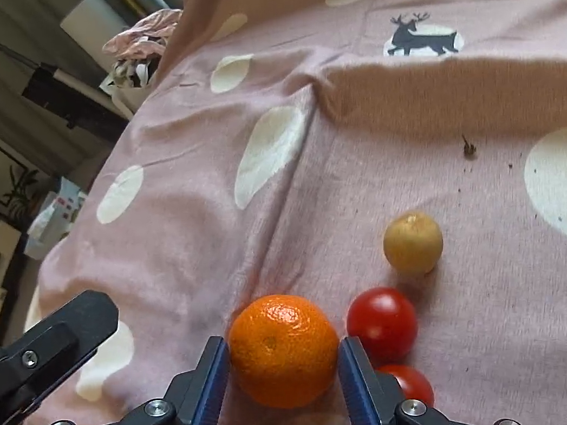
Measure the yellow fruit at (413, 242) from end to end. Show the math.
True size ≈ 2.9 cm
Edge pixels: (413, 210), (413, 278)
Apparent size = 278 - 210 = 68 px
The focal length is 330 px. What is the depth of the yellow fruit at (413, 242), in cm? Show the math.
Depth = focal length · true size / apparent size = 330 · 2.9 / 68 = 14.1 cm
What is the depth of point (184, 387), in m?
0.092
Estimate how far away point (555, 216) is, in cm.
11.9
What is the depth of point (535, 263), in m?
0.117
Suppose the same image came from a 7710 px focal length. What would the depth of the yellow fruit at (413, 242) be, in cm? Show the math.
Depth = focal length · true size / apparent size = 7710 · 2.9 / 68 = 328.8 cm
